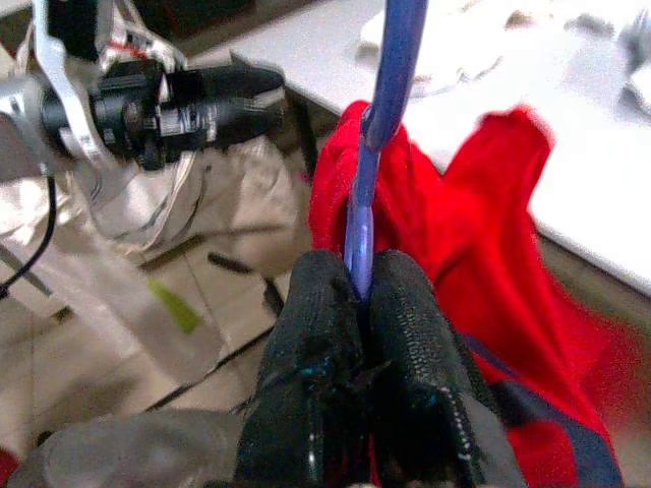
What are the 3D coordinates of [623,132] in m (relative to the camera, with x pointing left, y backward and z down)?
(-0.220, -0.296, -0.078)

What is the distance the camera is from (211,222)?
0.65 metres

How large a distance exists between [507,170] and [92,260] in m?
0.55

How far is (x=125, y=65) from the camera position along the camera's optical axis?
0.833ft

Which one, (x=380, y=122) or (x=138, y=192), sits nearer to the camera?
(x=380, y=122)

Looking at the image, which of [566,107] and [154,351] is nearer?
[566,107]

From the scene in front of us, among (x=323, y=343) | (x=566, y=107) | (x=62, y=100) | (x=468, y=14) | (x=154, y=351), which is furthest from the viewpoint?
(x=154, y=351)

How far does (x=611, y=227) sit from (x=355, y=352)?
0.24 metres

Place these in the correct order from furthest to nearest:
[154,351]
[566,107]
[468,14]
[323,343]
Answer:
[154,351] → [468,14] → [566,107] → [323,343]

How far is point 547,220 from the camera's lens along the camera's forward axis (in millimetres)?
253

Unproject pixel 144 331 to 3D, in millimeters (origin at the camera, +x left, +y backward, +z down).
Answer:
(293, -668, 152)

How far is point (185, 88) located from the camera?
28.0 cm

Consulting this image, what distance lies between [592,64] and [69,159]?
1.438ft

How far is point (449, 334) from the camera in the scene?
6.5 cm

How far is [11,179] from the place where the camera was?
26.4 cm

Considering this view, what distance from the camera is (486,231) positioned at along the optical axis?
257mm

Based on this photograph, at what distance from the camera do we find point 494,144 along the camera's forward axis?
0.892ft

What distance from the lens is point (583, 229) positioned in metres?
0.24

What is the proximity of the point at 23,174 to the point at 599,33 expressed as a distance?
0.51m

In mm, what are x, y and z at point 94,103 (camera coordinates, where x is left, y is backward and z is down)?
(136, -241, -81)

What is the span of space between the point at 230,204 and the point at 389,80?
592 mm

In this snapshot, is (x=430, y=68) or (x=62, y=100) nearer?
(x=62, y=100)

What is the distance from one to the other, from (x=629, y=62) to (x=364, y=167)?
40.0cm
